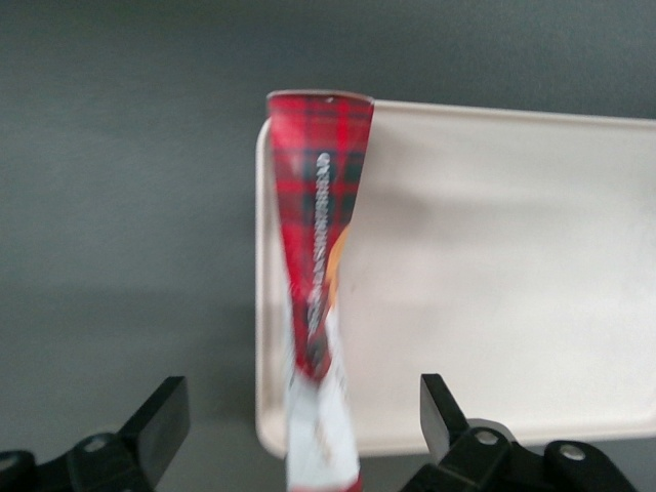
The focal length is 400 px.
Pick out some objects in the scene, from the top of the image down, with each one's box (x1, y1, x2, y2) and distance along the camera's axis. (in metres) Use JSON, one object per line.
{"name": "red plaid snack packet", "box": [269, 91, 374, 492], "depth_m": 0.148}
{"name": "white rectangular tray", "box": [256, 101, 656, 455], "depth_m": 0.300}

